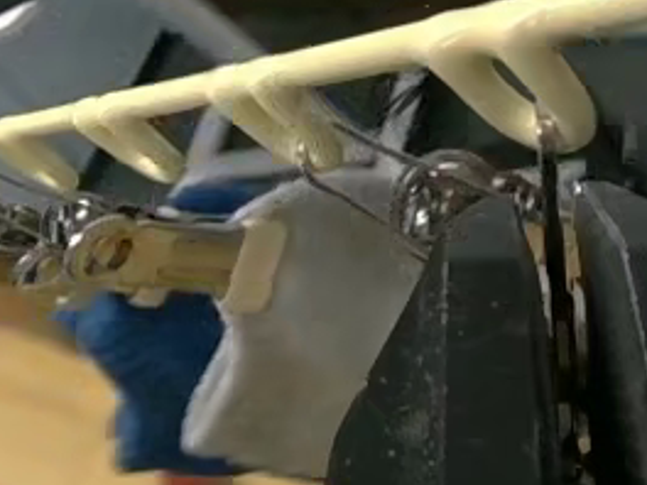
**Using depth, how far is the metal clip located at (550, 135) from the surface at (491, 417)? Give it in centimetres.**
Around 4.3 cm.

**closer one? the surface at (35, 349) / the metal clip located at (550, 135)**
Closer: the metal clip located at (550, 135)

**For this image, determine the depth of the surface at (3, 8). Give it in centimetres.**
101.3 cm from the camera.

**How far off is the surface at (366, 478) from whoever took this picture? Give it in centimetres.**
That's 6.8 cm.

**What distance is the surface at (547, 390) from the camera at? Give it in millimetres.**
Roughly 68 mm.

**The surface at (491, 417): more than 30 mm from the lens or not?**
yes

